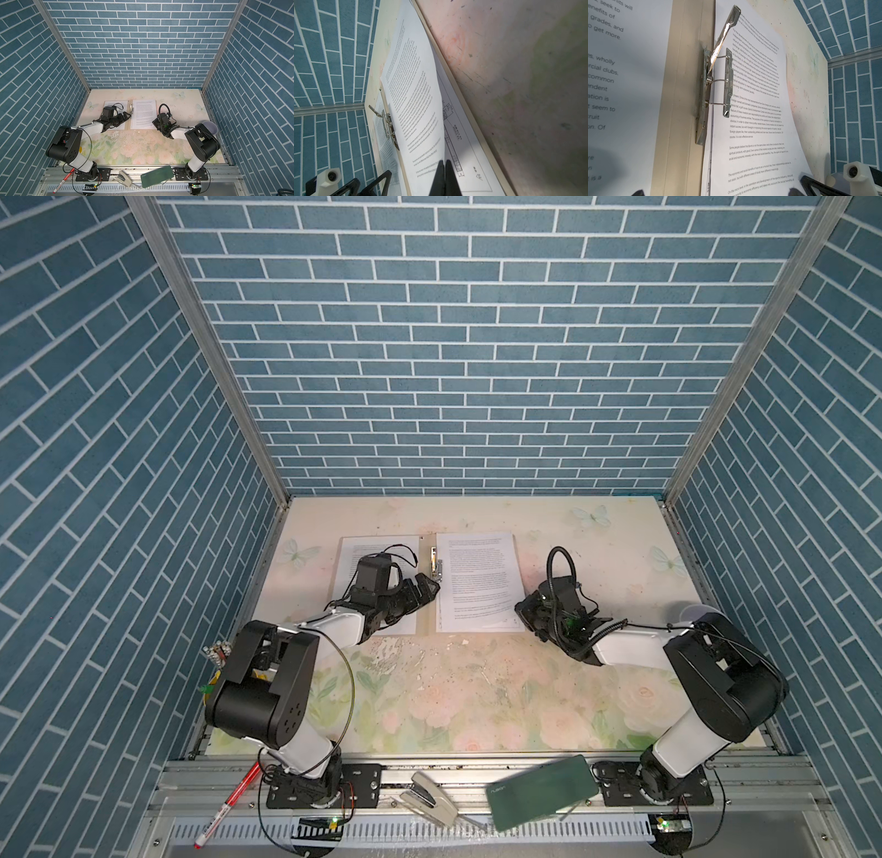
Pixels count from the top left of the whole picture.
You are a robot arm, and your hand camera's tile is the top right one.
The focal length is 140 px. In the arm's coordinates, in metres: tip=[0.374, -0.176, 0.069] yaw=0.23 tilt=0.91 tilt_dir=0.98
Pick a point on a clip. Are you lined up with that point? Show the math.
Clip: pixel (728, 83)
Going straight down, the gripper lands at: (672, 173)
Gap right in the picture ≈ 0.046 m
Gap up in the picture ≈ 0.084 m
Picture right, in the arm's axes = (cos(yaw), sin(yaw)) = (cos(0.23), sin(0.23)) = (0.974, 0.228)
Picture up, in the arm's axes = (-sin(yaw), cos(yaw)) = (-0.228, 0.974)
Move = gap right · picture right + gap up · picture up = 0.046 · (0.974, 0.228) + 0.084 · (-0.228, 0.974) = (0.026, 0.092) m
Target = tip + move = (0.374, -0.176) + (0.026, 0.092) = (0.400, -0.084) m
Distance to move = √(0.026² + 0.092²) = 0.096 m
Lined up (within 0.02 m)? 0.096 ≥ 0.02, so no
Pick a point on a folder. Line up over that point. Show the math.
Folder: pixel (691, 15)
Going straight down, the gripper lands at: (672, 173)
Gap right in the picture ≈ 0.014 m
Gap up in the picture ≈ 0.154 m
Picture right, in the arm's axes = (cos(yaw), sin(yaw)) = (cos(0.23), sin(0.23)) = (0.974, 0.228)
Picture up, in the arm's axes = (-sin(yaw), cos(yaw)) = (-0.228, 0.974)
Move = gap right · picture right + gap up · picture up = 0.014 · (0.974, 0.228) + 0.154 · (-0.228, 0.974) = (-0.021, 0.153) m
Target = tip + move = (0.374, -0.176) + (-0.021, 0.153) = (0.353, -0.023) m
Distance to move = √((-0.021)² + 0.153²) = 0.154 m
Lined up before the move (within 0.02 m)? 0.154 ≥ 0.02, so no
